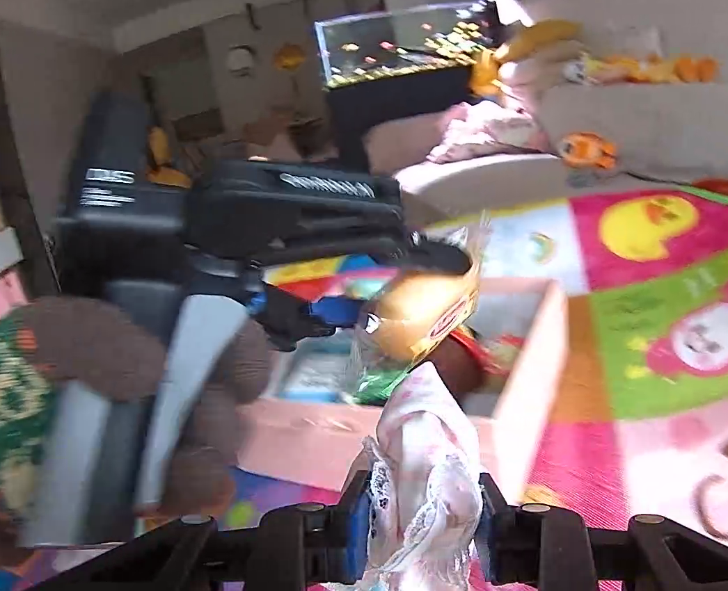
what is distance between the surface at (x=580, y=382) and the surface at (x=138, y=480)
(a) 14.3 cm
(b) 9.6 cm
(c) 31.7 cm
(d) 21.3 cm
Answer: c
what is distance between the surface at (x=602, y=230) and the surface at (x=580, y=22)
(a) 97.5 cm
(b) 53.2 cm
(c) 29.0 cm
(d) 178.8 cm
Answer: d
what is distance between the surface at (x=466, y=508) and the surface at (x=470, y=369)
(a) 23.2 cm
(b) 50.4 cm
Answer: a
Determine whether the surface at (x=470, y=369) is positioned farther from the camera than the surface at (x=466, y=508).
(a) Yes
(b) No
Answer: a
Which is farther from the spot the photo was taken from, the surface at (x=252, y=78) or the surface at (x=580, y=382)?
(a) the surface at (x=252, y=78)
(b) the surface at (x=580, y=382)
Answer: a
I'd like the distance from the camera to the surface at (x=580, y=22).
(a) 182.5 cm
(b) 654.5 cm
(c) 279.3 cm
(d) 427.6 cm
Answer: a
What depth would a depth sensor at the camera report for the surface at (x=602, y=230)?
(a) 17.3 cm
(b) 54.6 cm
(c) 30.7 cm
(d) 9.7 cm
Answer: b
